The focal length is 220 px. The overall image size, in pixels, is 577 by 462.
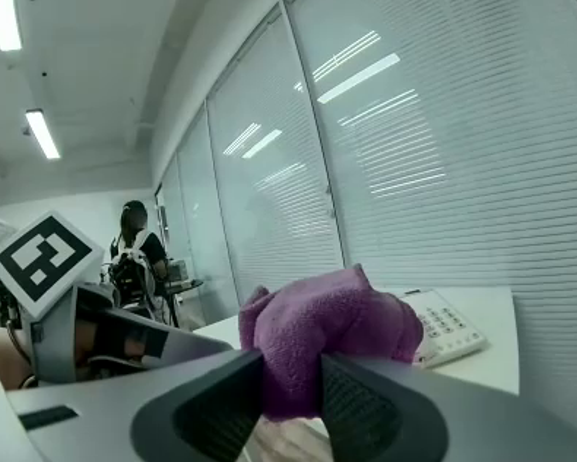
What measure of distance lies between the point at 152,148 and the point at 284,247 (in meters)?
4.042

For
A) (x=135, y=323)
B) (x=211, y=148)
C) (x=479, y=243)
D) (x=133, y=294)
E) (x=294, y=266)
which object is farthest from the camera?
(x=211, y=148)

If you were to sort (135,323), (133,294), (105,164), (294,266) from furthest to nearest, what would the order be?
(105,164) → (133,294) → (294,266) → (135,323)

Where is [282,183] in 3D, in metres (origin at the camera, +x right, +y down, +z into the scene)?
(-0.032, -0.259, 1.184)

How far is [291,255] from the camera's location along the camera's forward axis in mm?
1202

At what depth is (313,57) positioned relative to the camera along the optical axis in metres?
0.908

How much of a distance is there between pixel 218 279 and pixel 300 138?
1.585m

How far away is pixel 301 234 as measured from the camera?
3.678 feet

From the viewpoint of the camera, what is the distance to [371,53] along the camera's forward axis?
27.56 inches

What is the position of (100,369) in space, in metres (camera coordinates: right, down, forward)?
(-0.122, 0.089, 0.101)

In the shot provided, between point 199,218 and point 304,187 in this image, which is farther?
point 199,218

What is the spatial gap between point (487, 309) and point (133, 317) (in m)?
0.673

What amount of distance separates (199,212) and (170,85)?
6.821 feet

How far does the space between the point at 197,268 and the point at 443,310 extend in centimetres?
259.1

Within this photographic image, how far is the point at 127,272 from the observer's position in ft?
4.368

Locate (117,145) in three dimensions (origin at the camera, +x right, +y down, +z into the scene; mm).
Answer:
(-3377, -1709, 3576)

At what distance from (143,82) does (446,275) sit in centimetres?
378.9

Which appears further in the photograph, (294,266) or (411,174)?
(294,266)

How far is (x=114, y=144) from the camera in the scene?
3513 millimetres

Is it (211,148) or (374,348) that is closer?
(374,348)

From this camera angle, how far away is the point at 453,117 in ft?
1.803

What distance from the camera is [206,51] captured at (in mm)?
1682

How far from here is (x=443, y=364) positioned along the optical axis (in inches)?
11.22
